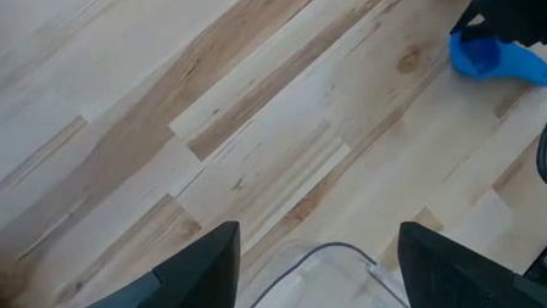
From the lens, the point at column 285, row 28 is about 15 in away.
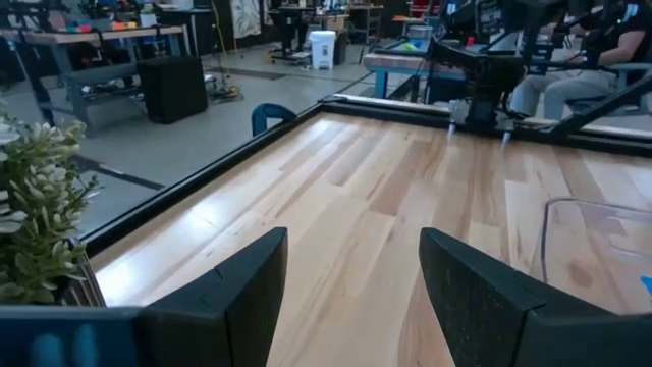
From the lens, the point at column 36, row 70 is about 115 in away.
